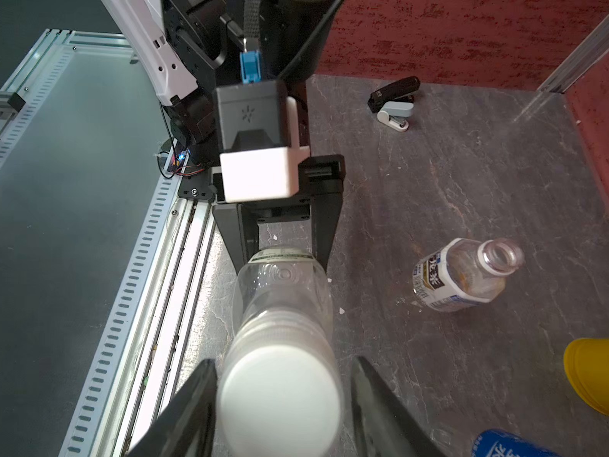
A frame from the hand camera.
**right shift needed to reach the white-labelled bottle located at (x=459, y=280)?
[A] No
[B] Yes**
B

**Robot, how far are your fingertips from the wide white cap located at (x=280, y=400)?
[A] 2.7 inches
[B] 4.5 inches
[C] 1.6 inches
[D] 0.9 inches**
D

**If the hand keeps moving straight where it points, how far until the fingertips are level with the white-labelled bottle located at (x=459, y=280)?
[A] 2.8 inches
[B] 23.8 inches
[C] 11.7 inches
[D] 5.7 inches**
D

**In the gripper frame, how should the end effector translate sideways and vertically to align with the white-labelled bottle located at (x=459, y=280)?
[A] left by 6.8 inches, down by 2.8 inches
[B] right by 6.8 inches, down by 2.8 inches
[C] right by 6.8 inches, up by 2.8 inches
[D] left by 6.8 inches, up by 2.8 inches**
B

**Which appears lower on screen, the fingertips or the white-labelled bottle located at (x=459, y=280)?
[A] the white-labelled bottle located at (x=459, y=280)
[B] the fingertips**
B

